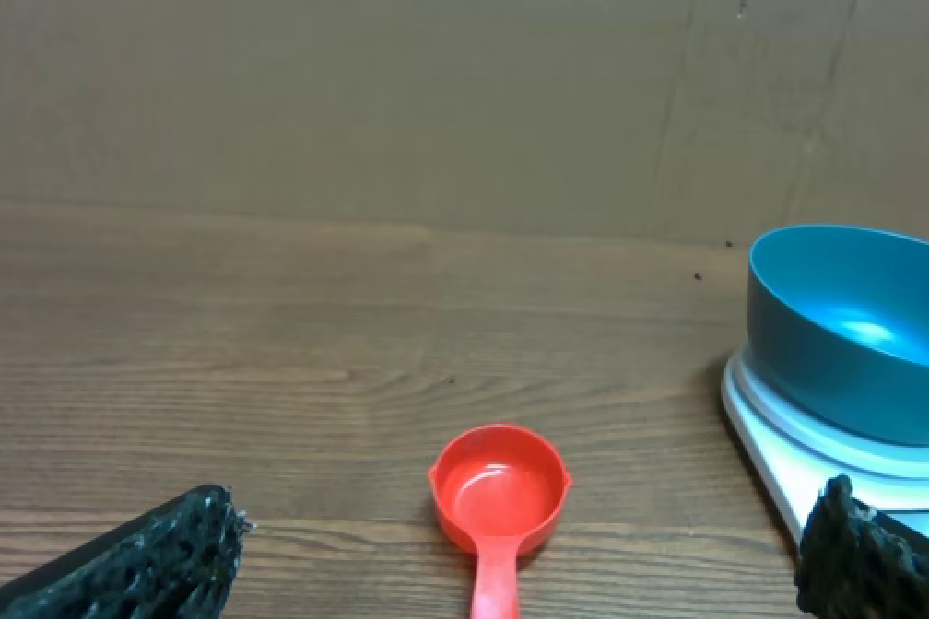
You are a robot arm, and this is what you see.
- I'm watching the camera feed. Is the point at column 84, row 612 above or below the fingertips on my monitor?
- Below.
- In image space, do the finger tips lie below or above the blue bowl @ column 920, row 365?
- Below.
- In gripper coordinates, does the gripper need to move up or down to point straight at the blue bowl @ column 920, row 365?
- Down.
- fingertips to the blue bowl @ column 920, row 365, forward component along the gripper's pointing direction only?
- 160 mm.
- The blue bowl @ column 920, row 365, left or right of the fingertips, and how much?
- Right: 177 mm.
